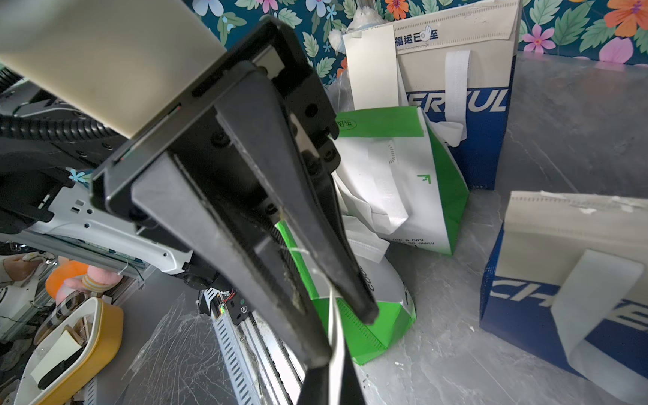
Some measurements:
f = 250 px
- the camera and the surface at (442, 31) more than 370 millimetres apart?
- No.
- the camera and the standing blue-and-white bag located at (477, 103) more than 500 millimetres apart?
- No.
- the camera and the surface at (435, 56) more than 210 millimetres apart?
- Yes.
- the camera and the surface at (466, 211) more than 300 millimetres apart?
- Yes.
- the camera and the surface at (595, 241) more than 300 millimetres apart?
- No.
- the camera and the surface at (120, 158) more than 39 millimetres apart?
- Yes.
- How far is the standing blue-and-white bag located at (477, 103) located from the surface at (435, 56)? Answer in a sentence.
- distance from the standing blue-and-white bag located at (477, 103) to the surface at (435, 56) is roughly 76 millimetres
